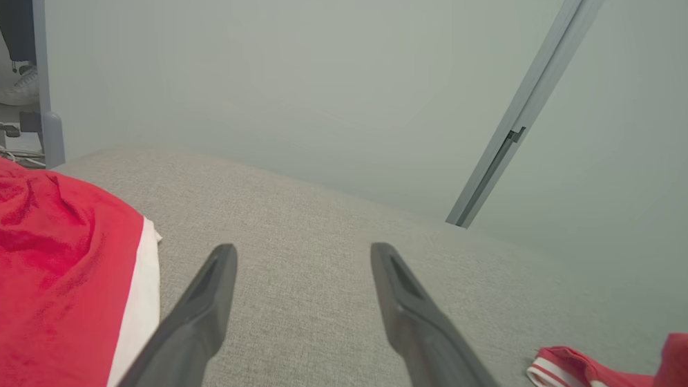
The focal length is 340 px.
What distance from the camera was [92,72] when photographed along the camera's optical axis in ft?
2.27

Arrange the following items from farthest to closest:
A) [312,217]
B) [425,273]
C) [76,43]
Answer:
[76,43], [312,217], [425,273]

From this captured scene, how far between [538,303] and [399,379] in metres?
0.22

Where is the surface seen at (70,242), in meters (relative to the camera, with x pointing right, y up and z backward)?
(-0.189, -0.034, -0.214)

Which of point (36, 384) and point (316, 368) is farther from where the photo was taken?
point (316, 368)

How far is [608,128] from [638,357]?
594mm

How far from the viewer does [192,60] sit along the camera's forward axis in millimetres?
687

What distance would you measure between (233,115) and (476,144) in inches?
21.23

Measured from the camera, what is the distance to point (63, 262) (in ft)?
0.68

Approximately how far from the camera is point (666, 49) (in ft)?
2.32

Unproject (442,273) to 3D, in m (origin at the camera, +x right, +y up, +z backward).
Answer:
(0.102, -0.085, -0.365)

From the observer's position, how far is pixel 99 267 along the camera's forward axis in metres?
0.21

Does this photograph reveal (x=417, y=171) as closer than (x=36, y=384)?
No

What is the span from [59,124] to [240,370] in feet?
2.87

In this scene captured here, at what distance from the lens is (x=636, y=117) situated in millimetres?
765

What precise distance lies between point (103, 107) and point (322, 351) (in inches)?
31.14

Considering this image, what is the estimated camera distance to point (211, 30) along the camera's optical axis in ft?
2.18

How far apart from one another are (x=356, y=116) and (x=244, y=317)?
582mm

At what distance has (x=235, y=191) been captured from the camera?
0.40 meters

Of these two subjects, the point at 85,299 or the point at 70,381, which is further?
the point at 85,299

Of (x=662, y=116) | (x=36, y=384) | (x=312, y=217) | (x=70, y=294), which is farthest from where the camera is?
(x=662, y=116)

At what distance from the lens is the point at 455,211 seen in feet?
2.81

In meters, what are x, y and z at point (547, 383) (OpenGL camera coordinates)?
(0.154, -0.144, -0.262)
